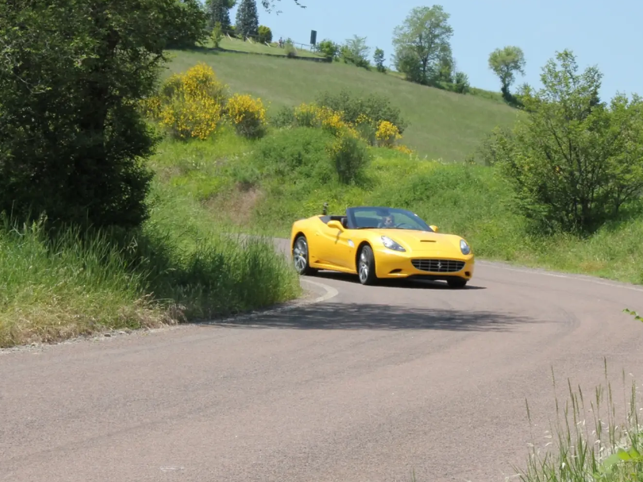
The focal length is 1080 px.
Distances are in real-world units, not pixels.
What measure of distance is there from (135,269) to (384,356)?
4.36 m

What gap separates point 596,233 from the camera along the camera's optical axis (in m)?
32.2

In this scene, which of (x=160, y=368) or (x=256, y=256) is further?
(x=256, y=256)

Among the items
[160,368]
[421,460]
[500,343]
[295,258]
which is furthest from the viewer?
[295,258]

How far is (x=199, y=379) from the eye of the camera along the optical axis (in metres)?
8.57

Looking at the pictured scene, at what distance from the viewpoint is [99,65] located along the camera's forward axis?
1376cm

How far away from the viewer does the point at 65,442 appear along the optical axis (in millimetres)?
6249

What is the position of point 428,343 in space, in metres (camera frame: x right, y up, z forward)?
(1.11, -1.07, 11.18)

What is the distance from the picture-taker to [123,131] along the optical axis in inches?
568

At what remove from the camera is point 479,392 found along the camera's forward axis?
8.23 metres

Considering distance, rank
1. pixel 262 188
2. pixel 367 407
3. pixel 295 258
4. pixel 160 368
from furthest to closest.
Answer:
pixel 262 188 > pixel 295 258 > pixel 160 368 > pixel 367 407

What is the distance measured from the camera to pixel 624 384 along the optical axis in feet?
22.6

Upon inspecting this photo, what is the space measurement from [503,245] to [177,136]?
23972 millimetres

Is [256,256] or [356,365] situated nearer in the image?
[356,365]

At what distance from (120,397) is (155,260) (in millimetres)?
6743

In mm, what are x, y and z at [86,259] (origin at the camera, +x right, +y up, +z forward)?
(-2663, -207, 12417)

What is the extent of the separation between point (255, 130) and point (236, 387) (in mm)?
46484

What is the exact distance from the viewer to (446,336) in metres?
11.8

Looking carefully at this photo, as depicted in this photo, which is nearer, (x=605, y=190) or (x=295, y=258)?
(x=295, y=258)

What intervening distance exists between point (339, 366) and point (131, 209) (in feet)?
20.6

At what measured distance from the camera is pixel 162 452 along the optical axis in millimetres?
6069

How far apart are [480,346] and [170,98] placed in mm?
45123

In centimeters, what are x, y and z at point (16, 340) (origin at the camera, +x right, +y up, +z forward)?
(-282, -92, 1015)
